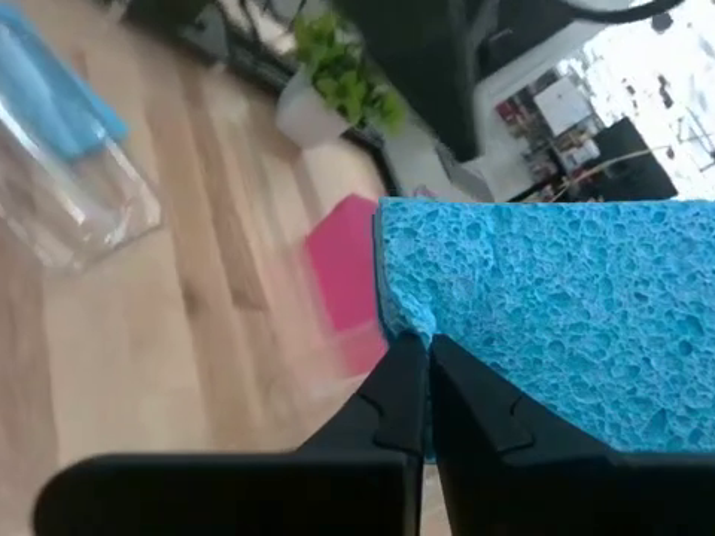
**Question:** If I drew a straight line from the spot at (429, 341) to the spot at (295, 465), how long would it be (centimetres)?
**Answer:** 7.7 cm

**Question:** If I drew a straight line from the spot at (556, 319) to the spot at (529, 265), how long would it be (centimetres)?
**Answer:** 1.5 cm

**Question:** If I drew a straight line from the spot at (42, 478) to the spot at (481, 343), how long would it be (centimetres)?
**Answer:** 22.9 cm

**Question:** So is the spot at (529, 265) further from the camera than 20 cm, would you say? True or false?
**Answer:** false

